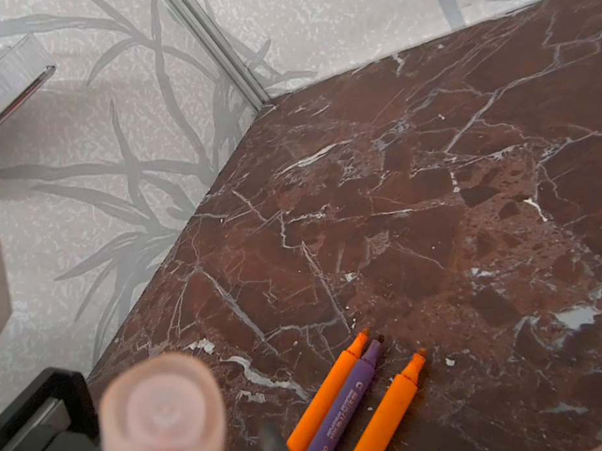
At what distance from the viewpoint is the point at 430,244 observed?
1.401 feet

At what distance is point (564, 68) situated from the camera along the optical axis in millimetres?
470

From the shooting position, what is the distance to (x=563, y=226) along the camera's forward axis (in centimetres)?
37.2

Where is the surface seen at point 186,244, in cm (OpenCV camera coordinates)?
(-18.7, 3.0, 69.3)

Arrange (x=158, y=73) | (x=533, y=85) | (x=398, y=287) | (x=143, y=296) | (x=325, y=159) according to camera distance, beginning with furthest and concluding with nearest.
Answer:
(x=158, y=73) > (x=143, y=296) > (x=325, y=159) > (x=533, y=85) > (x=398, y=287)

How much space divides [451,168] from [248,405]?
0.29 metres

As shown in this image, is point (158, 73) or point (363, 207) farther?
point (158, 73)

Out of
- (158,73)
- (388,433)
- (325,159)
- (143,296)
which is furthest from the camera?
(158,73)

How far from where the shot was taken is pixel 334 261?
478mm

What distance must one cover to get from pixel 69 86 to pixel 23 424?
667 millimetres

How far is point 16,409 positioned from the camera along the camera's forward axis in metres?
0.12

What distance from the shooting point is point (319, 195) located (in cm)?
56.6

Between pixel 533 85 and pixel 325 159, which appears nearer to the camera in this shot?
pixel 533 85

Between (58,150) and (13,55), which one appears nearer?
(13,55)

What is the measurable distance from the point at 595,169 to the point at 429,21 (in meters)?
0.36

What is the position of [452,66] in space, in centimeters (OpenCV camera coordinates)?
(17.2, -18.0, 57.7)

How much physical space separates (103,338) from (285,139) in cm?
43.0

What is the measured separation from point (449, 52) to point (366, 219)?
9.86 inches

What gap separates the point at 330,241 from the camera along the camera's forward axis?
0.50m

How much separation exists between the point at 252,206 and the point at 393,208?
233 mm

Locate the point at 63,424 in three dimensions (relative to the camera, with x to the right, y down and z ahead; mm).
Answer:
(-71, 57, 123)

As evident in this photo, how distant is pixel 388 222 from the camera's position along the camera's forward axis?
47.1 centimetres

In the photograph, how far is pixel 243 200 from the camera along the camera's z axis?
26.60 inches
